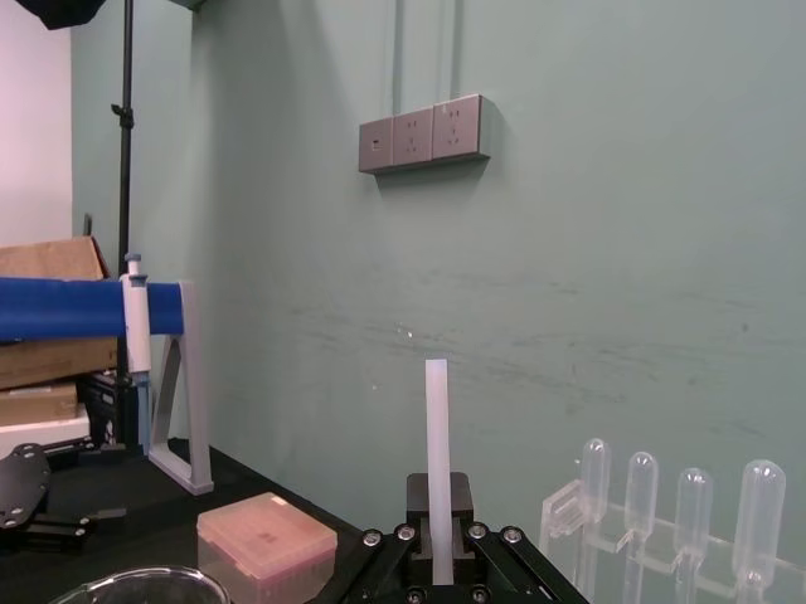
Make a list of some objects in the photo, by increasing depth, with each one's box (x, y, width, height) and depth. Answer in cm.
white micropipette: [732, 461, 54, 143], 19.5 cm
white micropipette: [674, 468, 39, 136], 21.5 cm
white micropipette: [622, 452, 37, 152], 23.6 cm
white micropipette: [577, 438, 34, 162], 24.8 cm
pink plastic box: [198, 493, 140, 111], 43.3 cm
cardboard box: [0, 384, 77, 41], 156.2 cm
cardboard box: [0, 237, 117, 152], 157.2 cm

